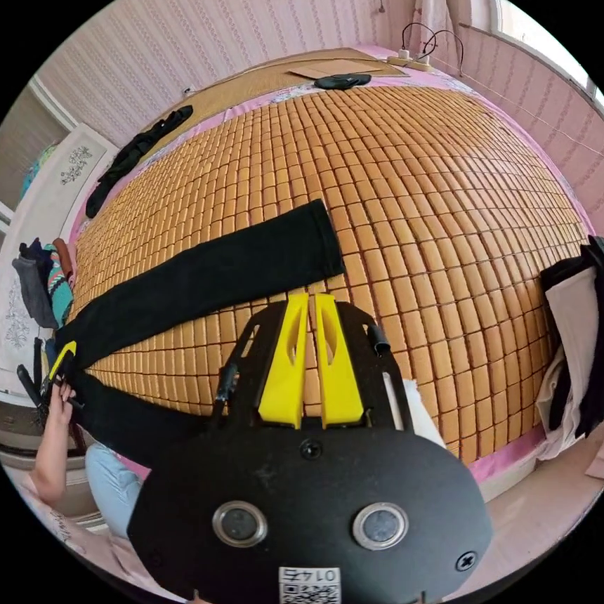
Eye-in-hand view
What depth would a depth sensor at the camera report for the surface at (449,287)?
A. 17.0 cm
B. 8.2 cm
A. 17.0 cm
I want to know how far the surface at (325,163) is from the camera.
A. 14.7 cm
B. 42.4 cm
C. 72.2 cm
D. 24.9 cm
D. 24.9 cm
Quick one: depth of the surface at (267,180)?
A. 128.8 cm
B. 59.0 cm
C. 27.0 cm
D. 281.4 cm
C. 27.0 cm
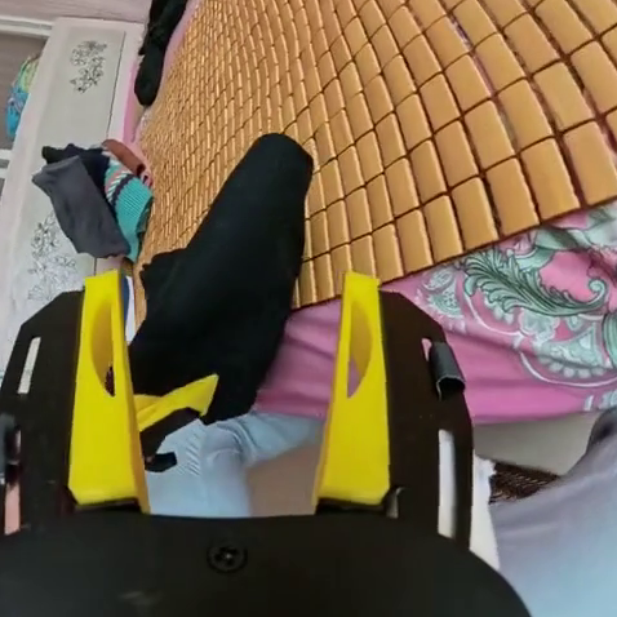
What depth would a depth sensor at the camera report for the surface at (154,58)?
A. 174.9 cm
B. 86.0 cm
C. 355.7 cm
B. 86.0 cm
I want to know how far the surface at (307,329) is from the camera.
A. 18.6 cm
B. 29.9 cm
B. 29.9 cm
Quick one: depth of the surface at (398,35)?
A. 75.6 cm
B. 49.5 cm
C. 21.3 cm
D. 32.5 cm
C. 21.3 cm
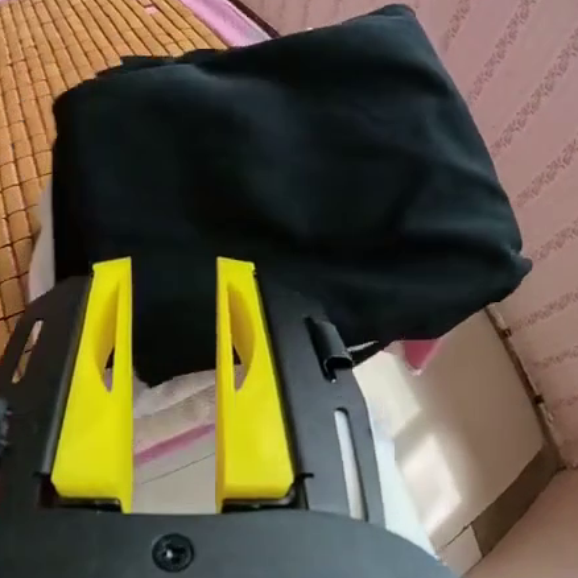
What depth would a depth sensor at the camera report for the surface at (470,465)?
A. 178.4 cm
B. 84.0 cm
B. 84.0 cm
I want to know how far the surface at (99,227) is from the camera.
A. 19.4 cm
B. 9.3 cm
A. 19.4 cm
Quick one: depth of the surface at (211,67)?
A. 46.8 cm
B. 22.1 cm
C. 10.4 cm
B. 22.1 cm
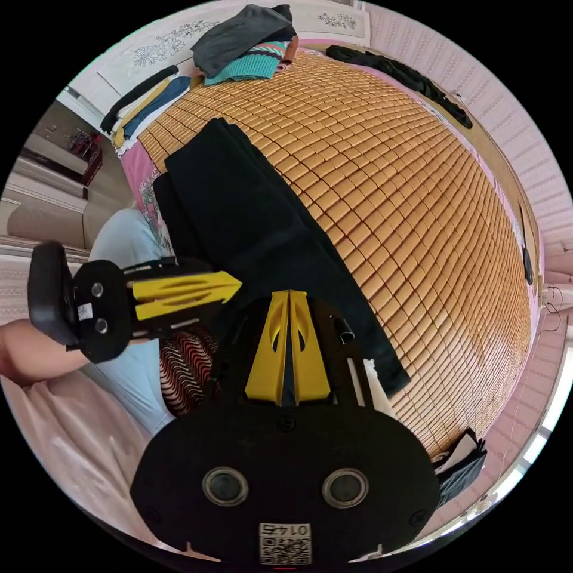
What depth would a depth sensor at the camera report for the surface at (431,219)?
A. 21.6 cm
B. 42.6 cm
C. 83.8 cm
A. 21.6 cm
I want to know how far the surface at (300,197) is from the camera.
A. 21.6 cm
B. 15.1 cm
A. 21.6 cm
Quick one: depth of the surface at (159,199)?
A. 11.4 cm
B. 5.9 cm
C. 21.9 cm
C. 21.9 cm
